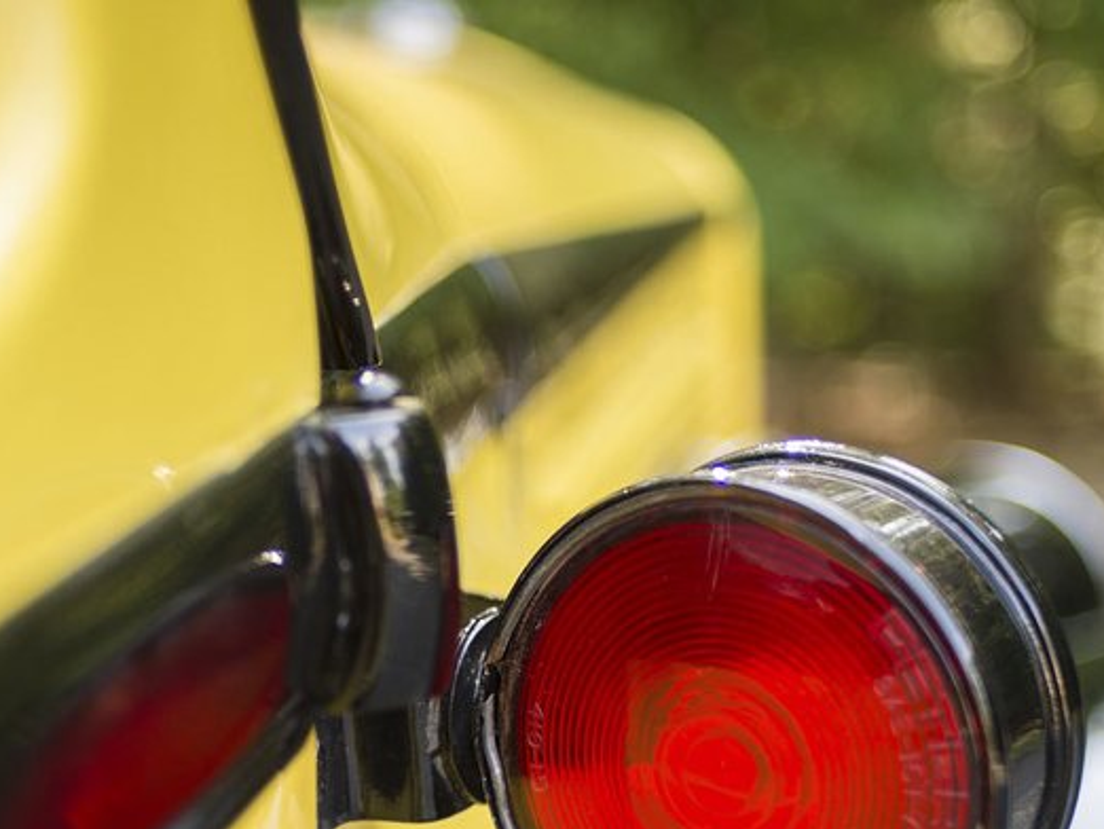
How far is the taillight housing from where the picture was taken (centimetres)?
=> 57.0 centimeters.
